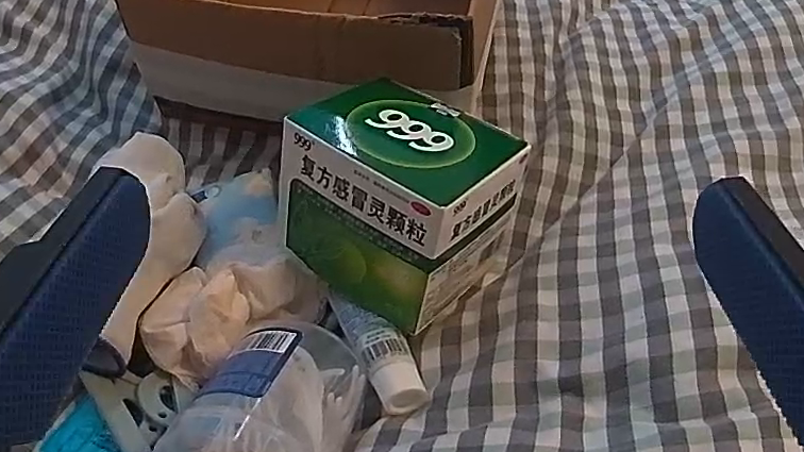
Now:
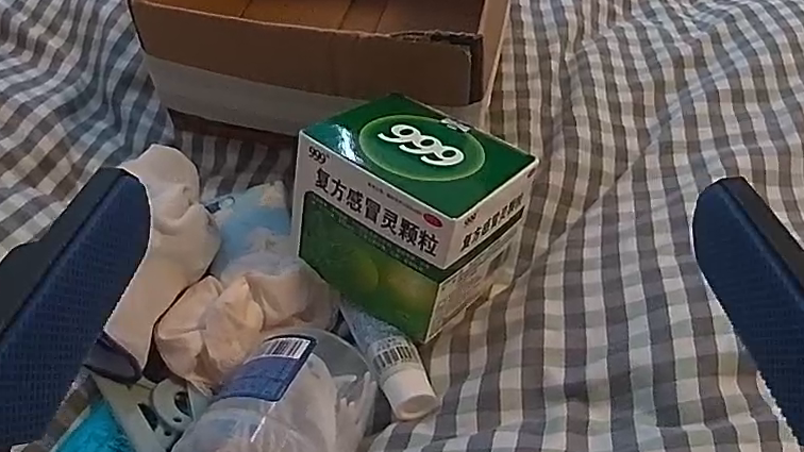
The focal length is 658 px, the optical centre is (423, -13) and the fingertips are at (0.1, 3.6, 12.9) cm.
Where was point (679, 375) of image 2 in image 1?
[676, 369]
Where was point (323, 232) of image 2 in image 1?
[310, 221]
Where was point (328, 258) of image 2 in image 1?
[314, 249]
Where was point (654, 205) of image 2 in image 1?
[651, 192]
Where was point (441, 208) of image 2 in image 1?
[430, 196]
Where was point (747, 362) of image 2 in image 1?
[746, 357]
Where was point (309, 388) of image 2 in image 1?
[295, 383]
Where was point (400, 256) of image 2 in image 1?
[388, 246]
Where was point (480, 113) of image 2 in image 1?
[471, 97]
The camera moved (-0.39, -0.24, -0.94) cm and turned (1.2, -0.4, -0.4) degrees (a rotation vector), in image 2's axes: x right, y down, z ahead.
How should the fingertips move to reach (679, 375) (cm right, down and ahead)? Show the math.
Match in image 1: (676, 369)
Lens distortion: too large to triangulate
Depth by eye ~ 21.5 cm
Right of the camera ~ 10.2 cm
Down from the camera ~ 15.5 cm
From the fingertips = (right, down, depth) - fingertips = (10.2, 15.5, 21.5) - (0.1, 3.6, 12.9) = (10.1, 11.9, 8.6) cm
Between the fingers? no
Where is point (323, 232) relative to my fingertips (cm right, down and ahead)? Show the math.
Match in image 1: (310, 221)
Lens distortion: too large to triangulate
Depth by eye ~ 29.7 cm
Right of the camera ~ -4.8 cm
Down from the camera ~ 11.7 cm
From the fingertips = (right, down, depth) - fingertips = (-4.8, 11.7, 29.7) - (0.1, 3.6, 12.9) = (-4.9, 8.1, 16.8) cm
Between the fingers? no
